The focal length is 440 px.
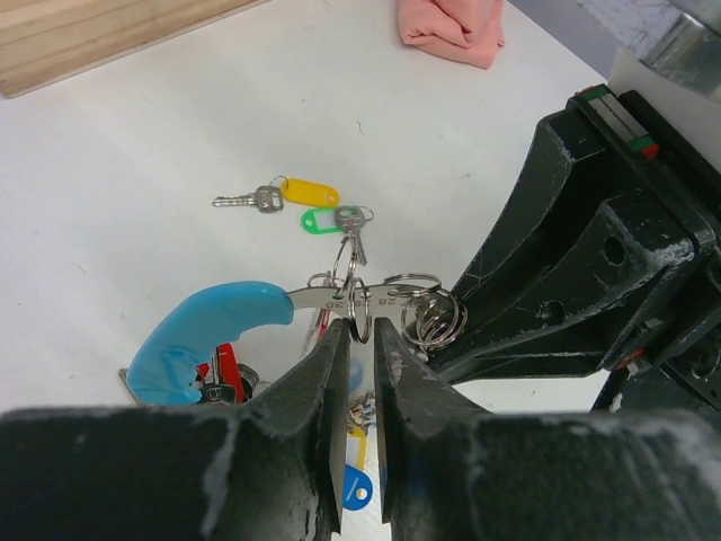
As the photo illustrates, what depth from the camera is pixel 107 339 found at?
0.875 ft

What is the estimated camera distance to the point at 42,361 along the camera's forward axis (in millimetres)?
252

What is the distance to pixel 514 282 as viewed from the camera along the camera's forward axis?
0.522 ft

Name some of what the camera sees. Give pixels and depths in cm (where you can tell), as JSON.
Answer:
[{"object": "green-tagged key", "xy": [338, 222], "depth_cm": 35.0}, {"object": "yellow-tagged silver key", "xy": [282, 194], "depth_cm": 34.9}, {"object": "keyring", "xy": [227, 367]}]

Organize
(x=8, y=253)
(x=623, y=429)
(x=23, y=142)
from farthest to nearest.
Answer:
(x=23, y=142) > (x=8, y=253) > (x=623, y=429)

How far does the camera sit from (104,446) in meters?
0.032

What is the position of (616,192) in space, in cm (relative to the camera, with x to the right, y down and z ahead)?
(7.2, -2.2, 12.6)

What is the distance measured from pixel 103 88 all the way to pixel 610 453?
0.425 metres

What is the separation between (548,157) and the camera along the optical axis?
0.436 ft

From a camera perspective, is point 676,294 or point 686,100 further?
point 676,294

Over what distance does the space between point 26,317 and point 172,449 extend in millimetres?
297

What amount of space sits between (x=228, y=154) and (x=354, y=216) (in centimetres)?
11.4

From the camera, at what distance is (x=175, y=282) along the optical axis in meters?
0.295

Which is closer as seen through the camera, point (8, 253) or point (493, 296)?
point (493, 296)

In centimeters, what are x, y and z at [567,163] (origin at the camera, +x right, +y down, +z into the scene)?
(5.7, -3.0, 12.5)

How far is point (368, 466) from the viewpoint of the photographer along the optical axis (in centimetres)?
27.5

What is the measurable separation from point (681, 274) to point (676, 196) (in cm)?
2.0

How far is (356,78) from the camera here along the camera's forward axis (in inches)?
17.29
